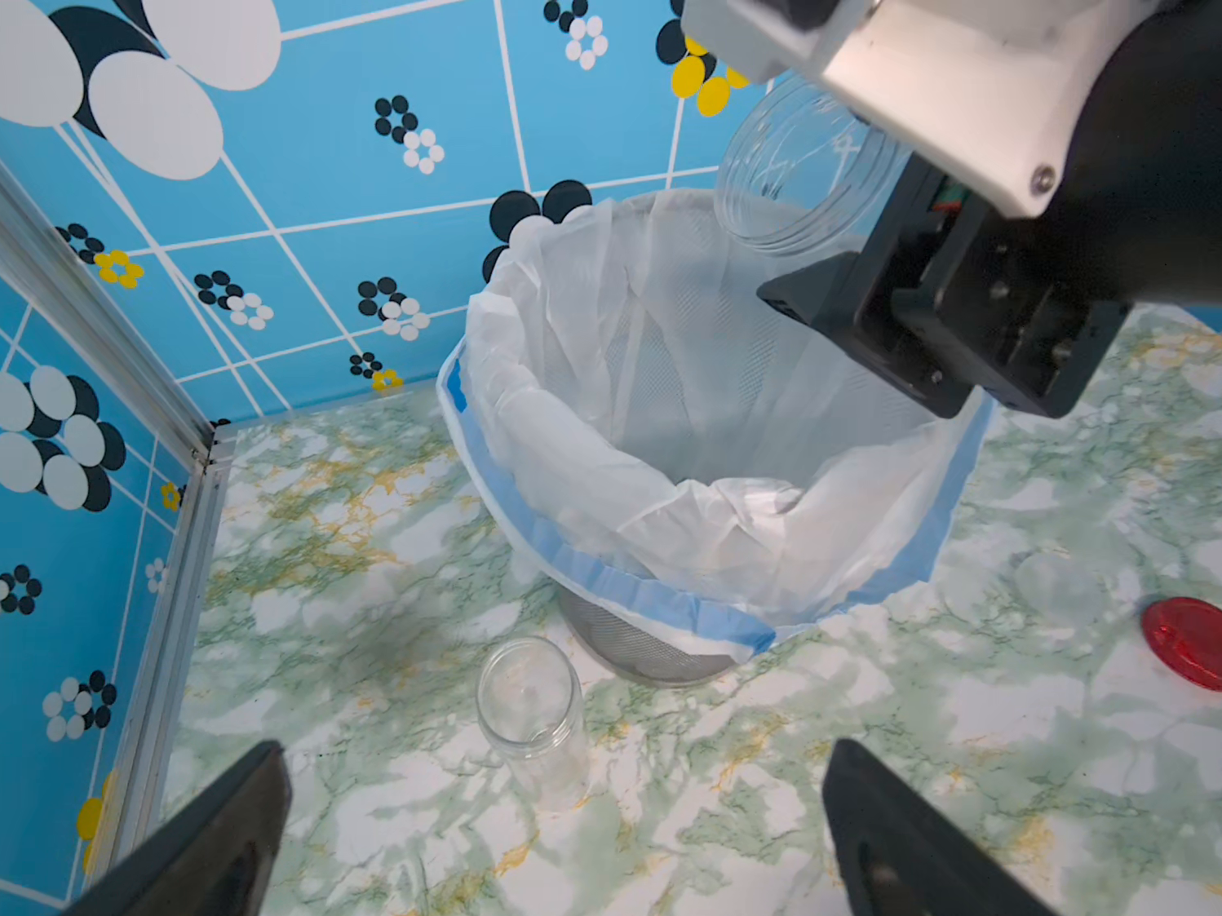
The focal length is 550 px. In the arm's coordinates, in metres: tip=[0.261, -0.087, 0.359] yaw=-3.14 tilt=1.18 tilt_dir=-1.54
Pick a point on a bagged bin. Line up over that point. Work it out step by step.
Bagged bin: pixel (776, 535)
Going straight down, the gripper lands at: (582, 913)
Offset right in the image ≈ 0.085 m
Offset up in the image ≈ 0.096 m
Image right, in the arm's axes = (cos(yaw), sin(yaw)) = (cos(-3.14), sin(-3.14)) = (-1.000, -0.002)
Image up, in the arm's axes = (-sin(yaw), cos(yaw)) = (0.002, -1.000)
Move = offset right × image right + offset up × image up = 0.085 × (-1.000, -0.002) + 0.096 × (0.002, -1.000) = (-0.085, -0.096) m
Goal = tip + move = (0.261, -0.087) + (-0.085, -0.096) = (0.176, -0.183) m
Distance to move = √((-0.085)² + (-0.096)²) = 0.128 m
Lined up to begin with (within 0.02 m)? 0.128 ≥ 0.02, so no
